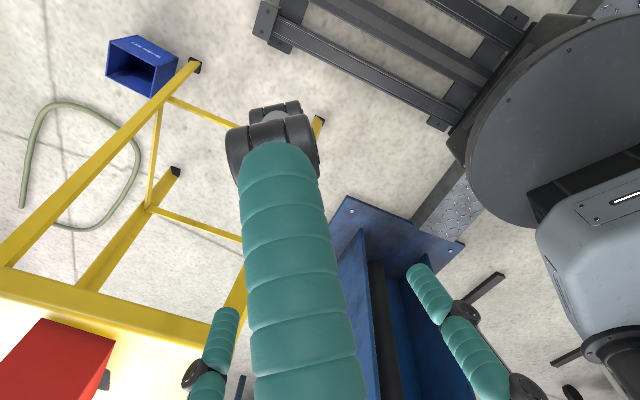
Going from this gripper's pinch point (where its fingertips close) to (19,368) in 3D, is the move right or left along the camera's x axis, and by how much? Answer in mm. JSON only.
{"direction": "left", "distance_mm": 254}

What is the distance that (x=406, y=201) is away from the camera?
97.0 cm

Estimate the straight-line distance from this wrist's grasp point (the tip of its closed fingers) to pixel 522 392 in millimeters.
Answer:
112

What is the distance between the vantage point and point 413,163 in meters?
0.89

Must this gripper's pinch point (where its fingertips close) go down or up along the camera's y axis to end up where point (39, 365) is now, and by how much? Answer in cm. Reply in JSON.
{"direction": "down", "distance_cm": 11.9}

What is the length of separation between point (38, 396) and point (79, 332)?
56 mm

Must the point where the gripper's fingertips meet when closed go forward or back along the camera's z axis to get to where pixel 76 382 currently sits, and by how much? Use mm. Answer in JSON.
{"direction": "forward", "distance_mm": 92}

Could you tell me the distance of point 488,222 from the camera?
39.48 inches

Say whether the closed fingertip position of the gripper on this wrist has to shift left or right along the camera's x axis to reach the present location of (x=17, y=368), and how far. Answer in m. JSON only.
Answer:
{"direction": "left", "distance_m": 0.255}

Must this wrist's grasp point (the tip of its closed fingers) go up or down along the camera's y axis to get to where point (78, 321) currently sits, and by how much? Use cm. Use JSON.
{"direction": "down", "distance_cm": 9.0}

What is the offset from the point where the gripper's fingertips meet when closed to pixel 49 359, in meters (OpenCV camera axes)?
(-0.241, 0.117, 0.092)

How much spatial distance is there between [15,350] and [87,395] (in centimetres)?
9.0

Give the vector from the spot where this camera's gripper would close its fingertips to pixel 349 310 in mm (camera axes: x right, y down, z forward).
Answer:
(90, 294, 679)

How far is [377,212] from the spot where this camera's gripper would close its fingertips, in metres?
0.83

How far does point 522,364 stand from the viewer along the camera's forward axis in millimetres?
1524

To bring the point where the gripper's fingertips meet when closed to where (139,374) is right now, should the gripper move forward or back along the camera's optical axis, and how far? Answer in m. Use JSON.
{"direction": "forward", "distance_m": 0.173}

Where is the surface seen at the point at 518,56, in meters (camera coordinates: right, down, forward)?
(0.414, -0.299, 0.612)

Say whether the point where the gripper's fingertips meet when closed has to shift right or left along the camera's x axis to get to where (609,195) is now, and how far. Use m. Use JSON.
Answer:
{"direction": "right", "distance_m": 0.325}

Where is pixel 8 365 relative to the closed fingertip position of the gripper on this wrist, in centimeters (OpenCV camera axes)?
(-26.1, 11.3, 7.6)
